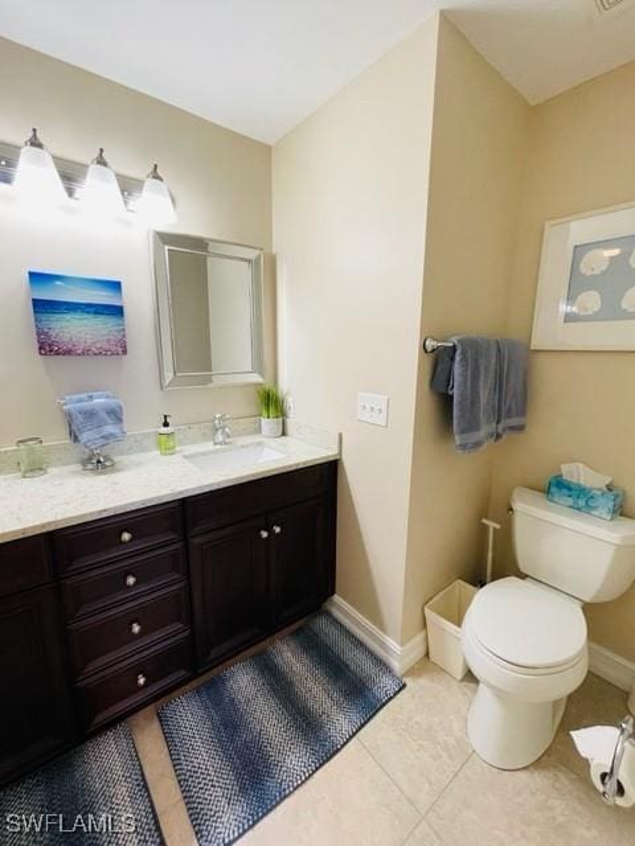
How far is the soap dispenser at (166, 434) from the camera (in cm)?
166.5
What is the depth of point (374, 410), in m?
1.512
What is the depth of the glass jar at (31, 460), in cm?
137.4
